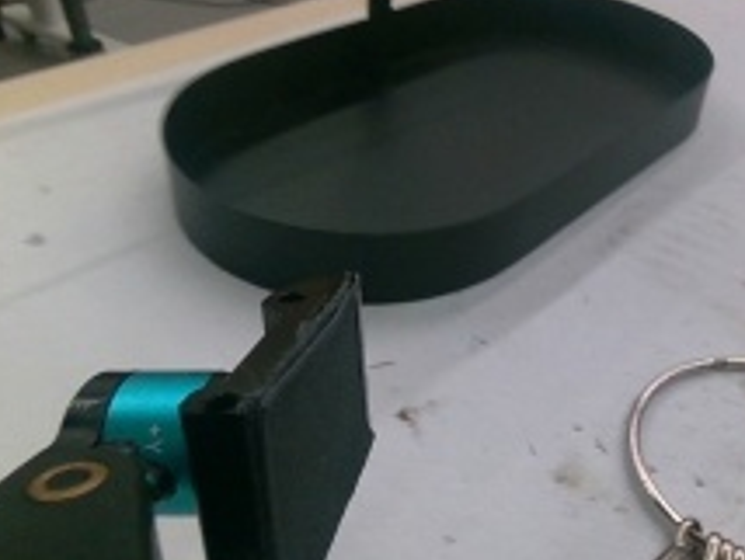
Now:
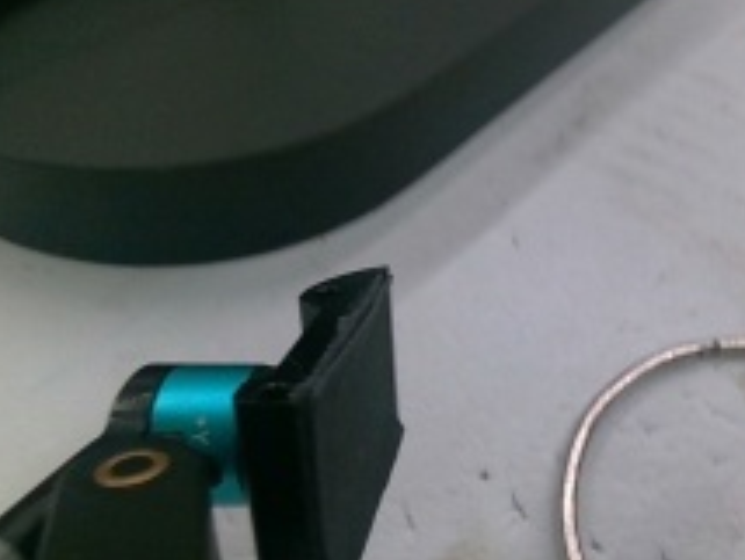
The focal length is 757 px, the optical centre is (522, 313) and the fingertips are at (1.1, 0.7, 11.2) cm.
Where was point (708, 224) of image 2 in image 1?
[714, 293]
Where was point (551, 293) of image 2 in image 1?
[612, 329]
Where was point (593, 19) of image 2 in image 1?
[630, 165]
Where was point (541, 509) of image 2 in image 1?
[615, 448]
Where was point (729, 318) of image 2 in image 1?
[731, 347]
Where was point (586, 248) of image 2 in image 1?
[633, 304]
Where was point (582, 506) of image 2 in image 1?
[641, 447]
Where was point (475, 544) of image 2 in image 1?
[575, 464]
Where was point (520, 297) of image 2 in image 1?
[591, 331]
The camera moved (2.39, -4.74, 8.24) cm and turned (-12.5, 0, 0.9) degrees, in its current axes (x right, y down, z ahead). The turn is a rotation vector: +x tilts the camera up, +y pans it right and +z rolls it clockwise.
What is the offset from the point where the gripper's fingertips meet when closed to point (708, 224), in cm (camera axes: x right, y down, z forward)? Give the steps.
Same point in image 1: (714, 293)
Lens distortion: small
Without the rotation = (714, 293) rotated by (12.5, 0, -0.9) degrees = (718, 121)
Disparity in y = 121 − 224 = -103 px
Pixels from centre = 121 − 313 = -192 px
Depth = (focal length × move down − pixels from centre × move ahead) ÷ disparity = (757 × (-4.74) − (-192) × 8.24) ÷ (-103) = (-3588.18 − (-1582.08)) ÷ (-103) = -2006.1 ÷ (-103) = 19.5 cm
Right of the camera = (x − centre x) × depth ÷ focal length = (708 − 522) × 19.5 ÷ 757 = 4.8 cm
Down from the camera = (y − centre y) × depth ÷ focal length = (224 − 313) × 19.5 ÷ 757 = -2.3 cm
From the fingertips = (right, down, depth) − fingertips = (4.8, -2.3, 19.5) − (1.1, 0.7, 11.2) = (3.7, -3.0, 8.3) cm
Between the fingers? no
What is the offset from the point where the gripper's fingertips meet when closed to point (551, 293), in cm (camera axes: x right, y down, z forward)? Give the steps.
Same point in image 1: (612, 329)
Lens distortion: small
Without the rotation = (612, 329) rotated by (12.5, 0, -0.9) degrees = (613, 160)
Disparity in y = 160 − 293 = -133 px
Pixels from centre = 160 − 313 = -153 px
Depth = (focal length × move down − pixels from centre × move ahead) ÷ disparity = (757 × (-4.74) − (-153) × 8.24) ÷ (-133) = (-3588.18 − (-1260.72)) ÷ (-133) = -2327.46 ÷ (-133) = 17.5 cm
Right of the camera = (x − centre x) × depth ÷ focal length = (551 − 522) × 17.5 ÷ 757 = 0.7 cm
Down from the camera = (y − centre y) × depth ÷ focal length = (293 − 313) × 17.5 ÷ 757 = -0.5 cm
From the fingertips = (right, down, depth) − fingertips = (0.7, -0.5, 17.5) − (1.1, 0.7, 11.2) = (-0.4, -1.2, 6.3) cm
Between the fingers? no
